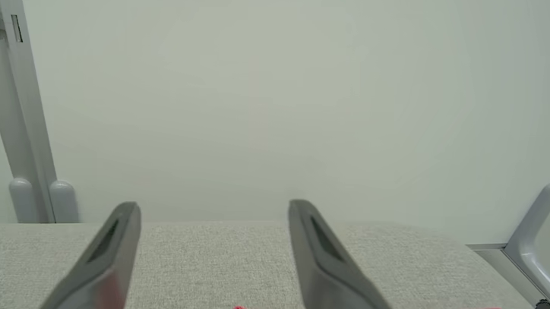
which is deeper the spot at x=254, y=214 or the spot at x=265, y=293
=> spot at x=254, y=214
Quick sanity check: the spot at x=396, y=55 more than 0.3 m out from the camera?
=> yes
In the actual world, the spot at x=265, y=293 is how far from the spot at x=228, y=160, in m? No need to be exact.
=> 0.36
